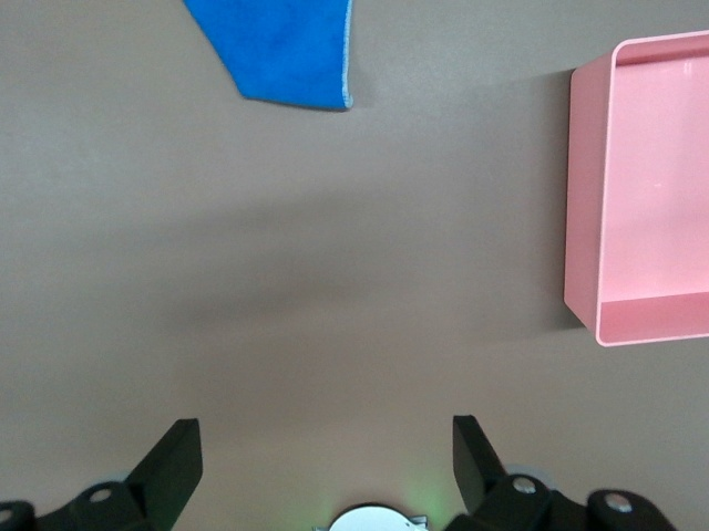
> Camera-to-spot at pixel (558, 178) range?
20.9in
> Camera-to-pink bin @ (582, 199) range?
19.5in
> Camera-to-blue cloth @ (283, 50) range?
19.0in
> Camera-to-spot at pixel (429, 447) range?
25.6in
> Camera-to-spot at pixel (264, 242) range?
21.9in
> Camera-to-spot at pixel (218, 81) range?
19.7in
> What depth would a depth sensor at the camera report for the spot at pixel (579, 237)?
20.0in
